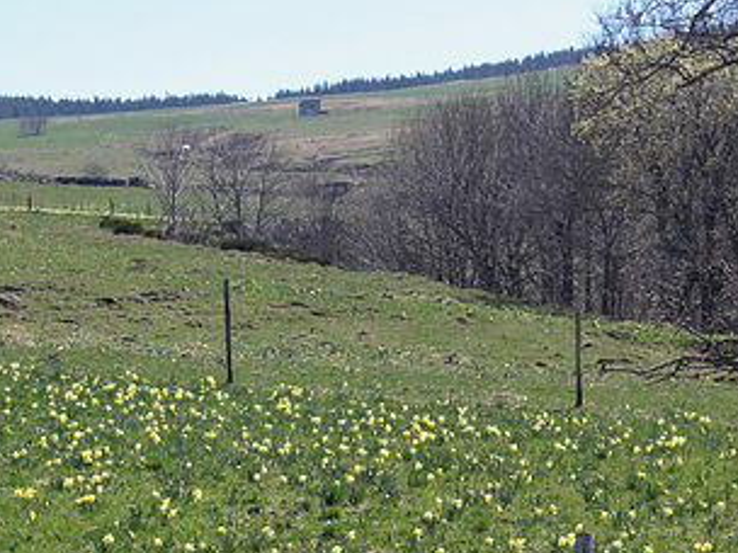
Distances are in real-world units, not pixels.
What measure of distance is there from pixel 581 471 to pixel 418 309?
97.8ft

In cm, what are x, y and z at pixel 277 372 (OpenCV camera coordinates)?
(-235, 248, 2770)

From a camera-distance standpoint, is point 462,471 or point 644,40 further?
point 462,471

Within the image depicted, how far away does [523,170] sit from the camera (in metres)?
64.5

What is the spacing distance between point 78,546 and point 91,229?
55566 millimetres

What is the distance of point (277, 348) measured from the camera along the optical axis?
33.3m

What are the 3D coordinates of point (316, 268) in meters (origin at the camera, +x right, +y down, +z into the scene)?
(-2.74, -0.42, 56.11)

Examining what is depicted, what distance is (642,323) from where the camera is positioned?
50.1 metres

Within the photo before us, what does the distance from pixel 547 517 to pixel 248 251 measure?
1863 inches

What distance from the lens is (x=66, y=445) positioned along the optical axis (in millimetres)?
14726

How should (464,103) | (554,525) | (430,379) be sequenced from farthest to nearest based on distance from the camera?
(464,103) > (430,379) > (554,525)

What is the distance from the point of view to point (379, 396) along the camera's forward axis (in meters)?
23.7

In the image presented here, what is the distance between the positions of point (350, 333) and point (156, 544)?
28.1m

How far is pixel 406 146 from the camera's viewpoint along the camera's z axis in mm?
75892

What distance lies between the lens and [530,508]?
1368 cm

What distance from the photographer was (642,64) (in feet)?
31.9

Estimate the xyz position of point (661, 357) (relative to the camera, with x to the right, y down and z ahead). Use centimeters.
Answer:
(1020, 295, 3981)

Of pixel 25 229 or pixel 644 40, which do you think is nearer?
pixel 644 40

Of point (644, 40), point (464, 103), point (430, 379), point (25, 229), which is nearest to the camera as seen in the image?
point (644, 40)

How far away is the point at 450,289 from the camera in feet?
183

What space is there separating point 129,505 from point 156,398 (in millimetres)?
7213

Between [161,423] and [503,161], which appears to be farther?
[503,161]

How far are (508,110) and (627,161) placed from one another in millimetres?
24574
